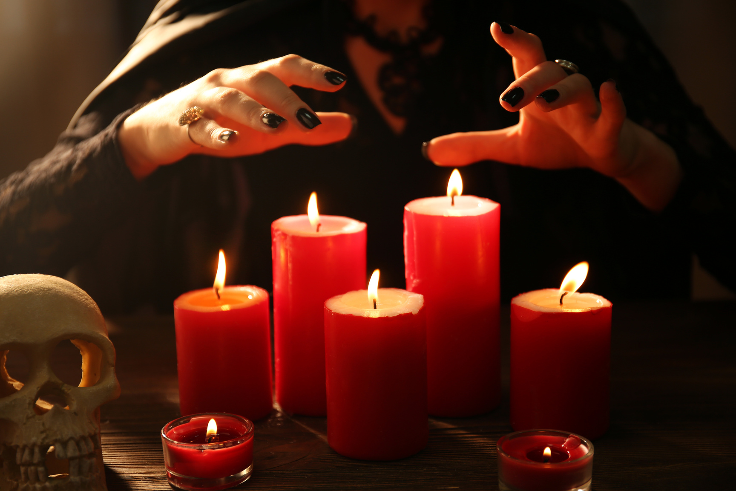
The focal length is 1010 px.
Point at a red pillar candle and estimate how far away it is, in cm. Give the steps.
Position in the image: (457, 295)
Opposite edges: (452, 171), (468, 414)
Size in the image = sqrt((468 - 452)^2 + (414 - 171)^2) = 244 px
True size ≈ 16.5 cm
Depth = focal length * true size / size in the image = 1010 * 16.5 / 244 = 68.3 cm
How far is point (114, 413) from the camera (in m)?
0.681
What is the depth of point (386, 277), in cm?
98.3
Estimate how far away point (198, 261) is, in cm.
99.0
